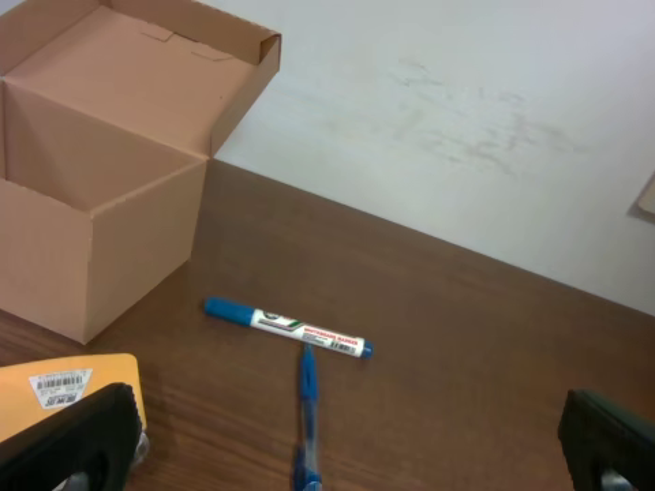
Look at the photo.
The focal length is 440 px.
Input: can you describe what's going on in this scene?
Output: a brown wooden table stands against a pale, scuffed surface, with a cardboard box at the left. a marker and a pen lie on the table, and a yellow-orange item with a barcode label sits near the lower left. dark gripper fingers show at the bottom corners.
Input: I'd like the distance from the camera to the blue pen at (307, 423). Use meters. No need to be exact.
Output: ~0.29 meters
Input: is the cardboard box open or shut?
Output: it's open
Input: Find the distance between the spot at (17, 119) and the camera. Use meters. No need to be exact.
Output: ~0.39 meters
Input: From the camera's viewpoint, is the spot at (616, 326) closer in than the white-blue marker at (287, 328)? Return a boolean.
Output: False
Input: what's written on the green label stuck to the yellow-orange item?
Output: the label on the yellow-orange item is white, not green, and it has a barcode on it.
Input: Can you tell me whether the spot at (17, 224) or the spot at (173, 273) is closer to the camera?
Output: The spot at (17, 224)
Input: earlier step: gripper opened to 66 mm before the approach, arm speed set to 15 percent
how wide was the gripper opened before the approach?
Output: it was opened to 66 mm.
